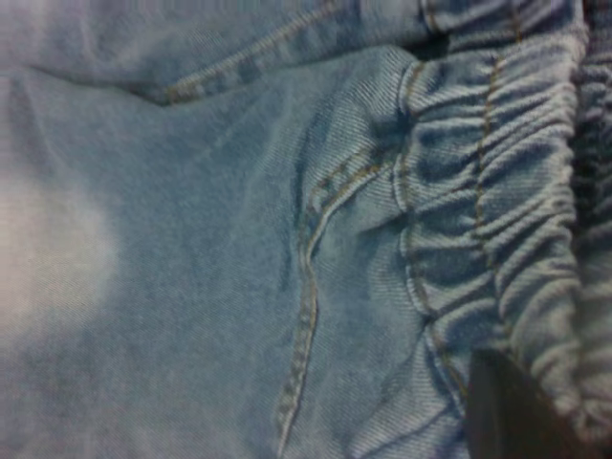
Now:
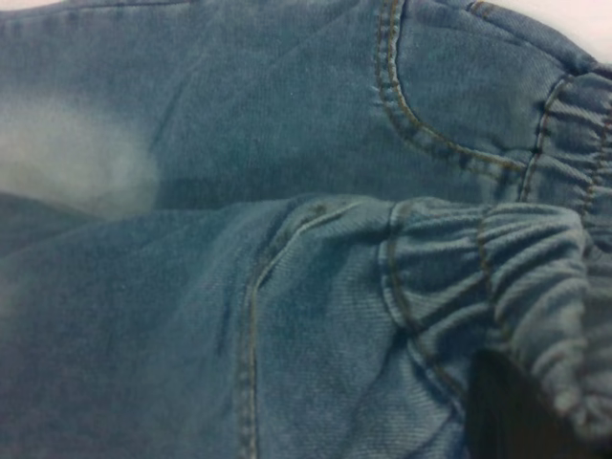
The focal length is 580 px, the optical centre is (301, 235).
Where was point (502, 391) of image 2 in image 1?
on the gripper
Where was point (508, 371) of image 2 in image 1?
on the gripper
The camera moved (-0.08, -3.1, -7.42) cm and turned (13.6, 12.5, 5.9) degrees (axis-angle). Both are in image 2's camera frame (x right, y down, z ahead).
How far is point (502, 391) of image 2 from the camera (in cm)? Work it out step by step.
In image 1: it moves with the camera, so can't triangulate
Depth by eye: about 10.4 cm
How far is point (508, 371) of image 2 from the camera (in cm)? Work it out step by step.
In image 1: it moves with the camera, so can't triangulate
Depth by eye: about 11.3 cm
